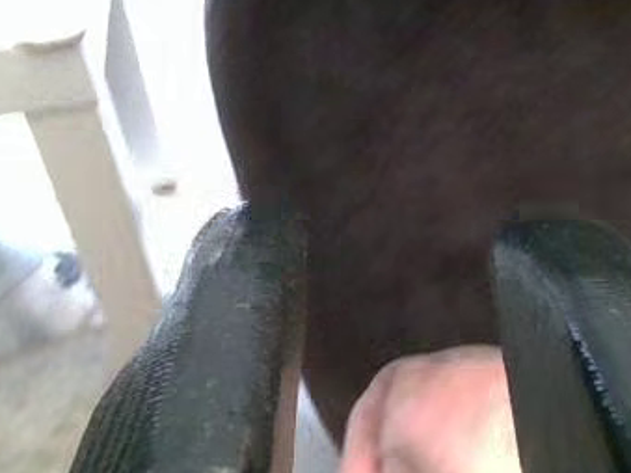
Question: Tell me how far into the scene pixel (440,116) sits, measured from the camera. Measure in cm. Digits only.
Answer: 24.0

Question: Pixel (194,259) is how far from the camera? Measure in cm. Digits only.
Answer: 8.0

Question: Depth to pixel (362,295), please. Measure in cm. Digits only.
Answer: 30.3

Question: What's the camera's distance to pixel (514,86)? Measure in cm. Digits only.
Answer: 23.1

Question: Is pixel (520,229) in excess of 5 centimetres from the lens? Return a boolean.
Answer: True

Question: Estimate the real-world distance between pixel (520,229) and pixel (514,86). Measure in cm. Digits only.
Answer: 15.2

